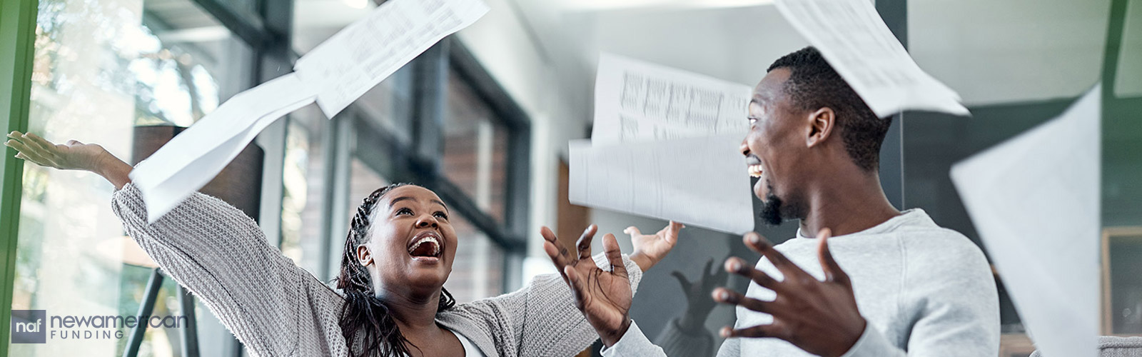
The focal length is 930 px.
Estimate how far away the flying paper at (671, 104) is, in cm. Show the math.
Opposite edges: (594, 98), (747, 109)
Actual span ~ 21.7 cm
Span in pixels = sqrt((747 - 594)**2 + (109 - 98)**2) = 153 px
Distance from the camera = focal length * actual span / span in pixels = 930 * 21.7 / 153 = 131.9 cm
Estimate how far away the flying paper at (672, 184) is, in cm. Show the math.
Opposite edges: (568, 193), (751, 182)
Actual span ~ 25.8 cm
Span in pixels = sqrt((751 - 568)**2 + (193 - 182)**2) = 183 px
Distance from the camera = focal length * actual span / span in pixels = 930 * 25.8 / 183 = 131.1 cm
